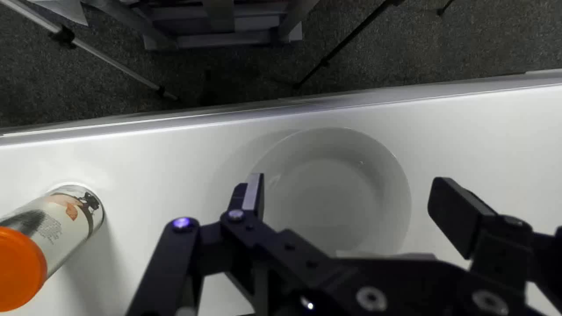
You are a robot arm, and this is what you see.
What's the camera depth reading for the round pale-grey plate located at (333,189)?
41 centimeters.

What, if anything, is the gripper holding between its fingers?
The gripper does not appear to be holding anything.

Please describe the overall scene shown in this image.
A white tabletop is seen from above, with a round pale dish near the middle and a cylindrical container with an orange top at the left. Black gripper parts extend into the lower part of the view. Beyond the edge of the table, a dark floor and several thin stand or tripod legs are visible.

What depth does the camera see the shiny cylindrical jar located at (57,228) at?
29 centimeters.

i need the depth for pixel (468,159)
43 centimeters.

Does the gap between the lens and pixel (124,208) exceed 51 centimeters? Yes or no?
No.

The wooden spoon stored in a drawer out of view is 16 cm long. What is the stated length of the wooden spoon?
16 cm

